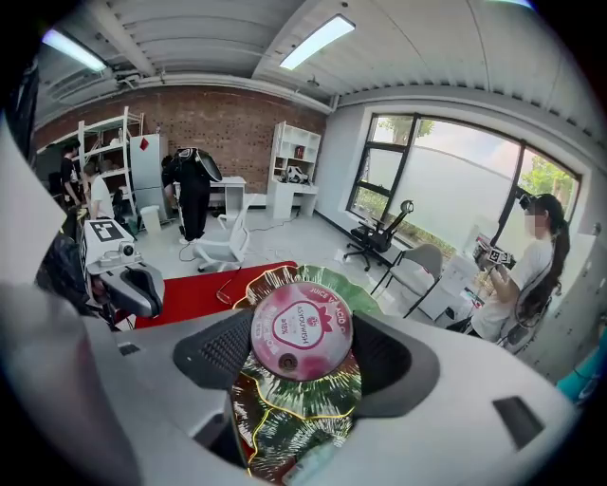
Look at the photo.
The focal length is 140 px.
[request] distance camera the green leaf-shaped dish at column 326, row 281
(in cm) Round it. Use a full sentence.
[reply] The green leaf-shaped dish at column 326, row 281 lies at roughly 20 cm from the camera.
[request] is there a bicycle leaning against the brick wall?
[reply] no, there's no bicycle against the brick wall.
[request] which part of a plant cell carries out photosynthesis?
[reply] the chloroplast
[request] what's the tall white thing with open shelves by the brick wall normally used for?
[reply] it's normally used for storing or displaying things like books and small items.
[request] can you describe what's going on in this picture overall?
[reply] it's a fisheye view of a bright workspace with a brick wall, big windows, white shelves and a few chairs. a gripper in the foreground is at a round pink-topped container over green, gold-edged dishes, and several people are around the room.
